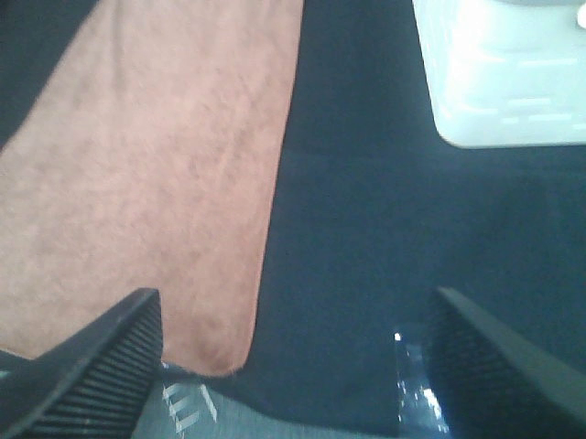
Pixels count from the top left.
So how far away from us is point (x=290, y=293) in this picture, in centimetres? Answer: 42.8 cm
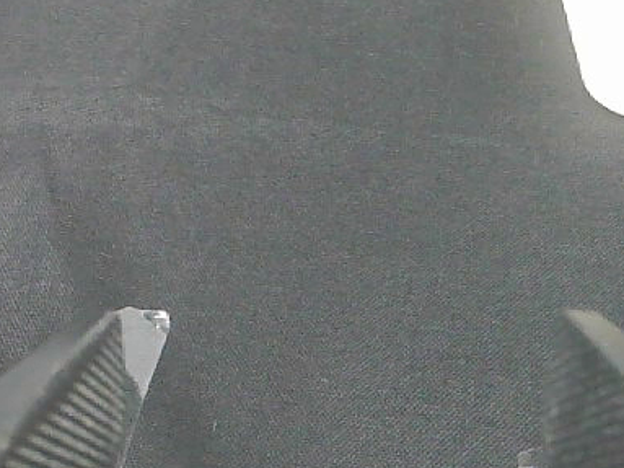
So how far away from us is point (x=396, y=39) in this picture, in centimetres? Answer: 50.3 cm
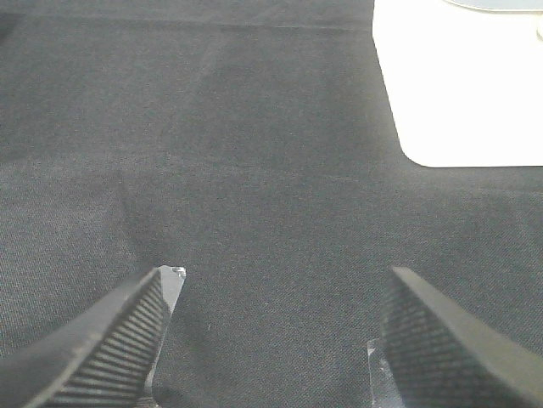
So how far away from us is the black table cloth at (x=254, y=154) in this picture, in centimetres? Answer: 48.6 cm
